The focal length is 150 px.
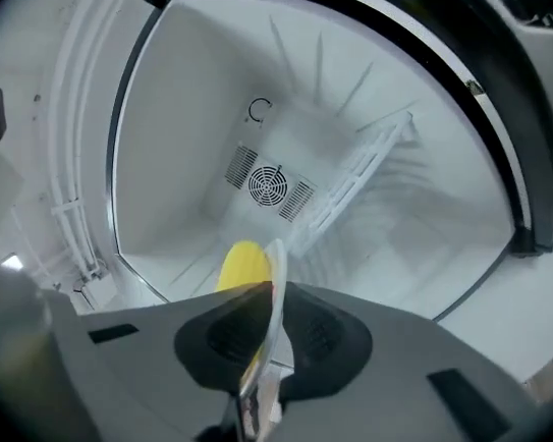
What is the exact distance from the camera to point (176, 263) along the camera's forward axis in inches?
10.13

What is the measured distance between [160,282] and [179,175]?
0.607 ft

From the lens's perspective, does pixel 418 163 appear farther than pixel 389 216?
No

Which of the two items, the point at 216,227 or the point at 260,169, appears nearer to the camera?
the point at 260,169

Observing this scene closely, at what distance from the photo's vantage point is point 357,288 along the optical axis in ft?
0.86

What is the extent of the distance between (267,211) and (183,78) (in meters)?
0.27

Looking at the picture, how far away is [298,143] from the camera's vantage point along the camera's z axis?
25.6cm

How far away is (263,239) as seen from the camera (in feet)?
1.20

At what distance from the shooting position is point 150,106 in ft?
0.36

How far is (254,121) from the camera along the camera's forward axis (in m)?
0.25

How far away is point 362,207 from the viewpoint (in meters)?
0.28

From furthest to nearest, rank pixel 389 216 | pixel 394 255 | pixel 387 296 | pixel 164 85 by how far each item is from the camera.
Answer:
pixel 389 216 > pixel 394 255 > pixel 387 296 > pixel 164 85

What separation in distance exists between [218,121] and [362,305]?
30.3cm

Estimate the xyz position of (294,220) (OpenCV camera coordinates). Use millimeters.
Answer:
(39, -1, 327)

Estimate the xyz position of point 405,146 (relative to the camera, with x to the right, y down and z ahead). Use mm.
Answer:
(146, -80, 130)

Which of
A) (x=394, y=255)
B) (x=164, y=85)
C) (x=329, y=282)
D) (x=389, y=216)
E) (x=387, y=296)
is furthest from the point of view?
(x=329, y=282)

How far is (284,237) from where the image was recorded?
1.154 feet

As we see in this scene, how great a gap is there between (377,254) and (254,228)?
0.27 metres

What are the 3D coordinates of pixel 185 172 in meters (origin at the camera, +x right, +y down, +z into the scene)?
(-0.162, -0.084, 0.243)

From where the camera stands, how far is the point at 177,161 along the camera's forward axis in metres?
0.21

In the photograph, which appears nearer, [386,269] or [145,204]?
[145,204]

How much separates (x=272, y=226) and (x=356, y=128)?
25.2 centimetres
